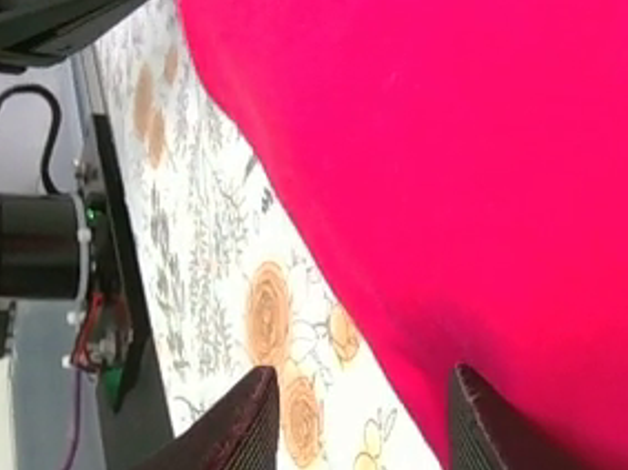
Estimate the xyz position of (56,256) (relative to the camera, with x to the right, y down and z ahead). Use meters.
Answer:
(-0.141, 0.012, 0.491)

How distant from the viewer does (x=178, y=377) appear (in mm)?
379

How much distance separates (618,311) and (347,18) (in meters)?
0.092

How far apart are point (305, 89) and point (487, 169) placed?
0.202 ft

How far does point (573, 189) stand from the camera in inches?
5.17

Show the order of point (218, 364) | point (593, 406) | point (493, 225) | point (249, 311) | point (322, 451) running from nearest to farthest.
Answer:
point (593, 406), point (493, 225), point (322, 451), point (249, 311), point (218, 364)

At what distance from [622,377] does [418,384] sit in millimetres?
57

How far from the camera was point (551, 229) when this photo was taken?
13.5cm

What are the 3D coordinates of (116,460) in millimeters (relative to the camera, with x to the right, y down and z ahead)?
(-108, 124, 483)

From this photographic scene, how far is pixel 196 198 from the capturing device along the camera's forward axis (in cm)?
36.8

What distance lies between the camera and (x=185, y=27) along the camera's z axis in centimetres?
25.2

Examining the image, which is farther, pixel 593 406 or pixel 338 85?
pixel 338 85

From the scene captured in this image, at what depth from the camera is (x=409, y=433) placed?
0.202 m

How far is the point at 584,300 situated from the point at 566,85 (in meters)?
0.033

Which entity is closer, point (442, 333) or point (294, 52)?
point (442, 333)

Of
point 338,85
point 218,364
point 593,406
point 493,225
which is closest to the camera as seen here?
point 593,406

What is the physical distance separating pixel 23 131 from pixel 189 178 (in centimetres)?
48.0

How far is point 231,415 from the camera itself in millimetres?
116

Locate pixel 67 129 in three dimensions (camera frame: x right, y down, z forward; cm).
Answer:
(-19.1, -8.2, 69.7)

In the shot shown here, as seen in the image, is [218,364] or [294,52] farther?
[218,364]

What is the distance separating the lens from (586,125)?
0.130m

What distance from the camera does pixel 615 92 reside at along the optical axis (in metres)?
0.125
